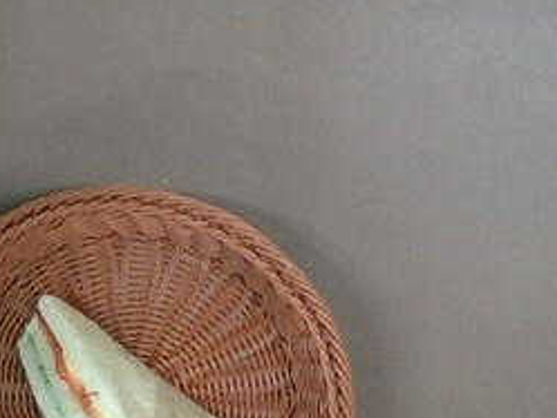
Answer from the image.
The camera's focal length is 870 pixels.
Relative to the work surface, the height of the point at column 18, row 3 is 0.0 centimetres.
